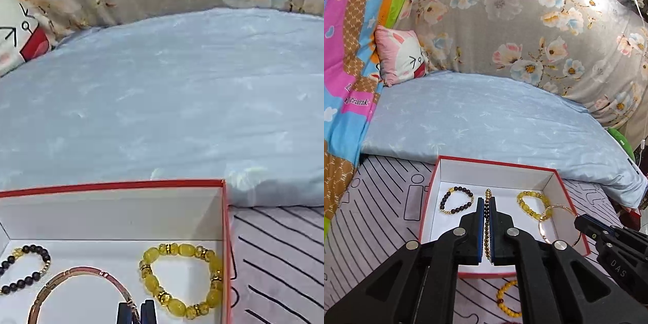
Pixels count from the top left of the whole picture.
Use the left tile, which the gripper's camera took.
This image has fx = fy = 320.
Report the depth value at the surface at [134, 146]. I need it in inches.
roughly 14.3 inches

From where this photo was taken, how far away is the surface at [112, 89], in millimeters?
roughly 530 millimeters

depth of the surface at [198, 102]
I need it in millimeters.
roughly 442 millimeters

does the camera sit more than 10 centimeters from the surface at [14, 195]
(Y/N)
Y

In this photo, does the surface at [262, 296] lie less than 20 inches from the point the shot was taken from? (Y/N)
Y

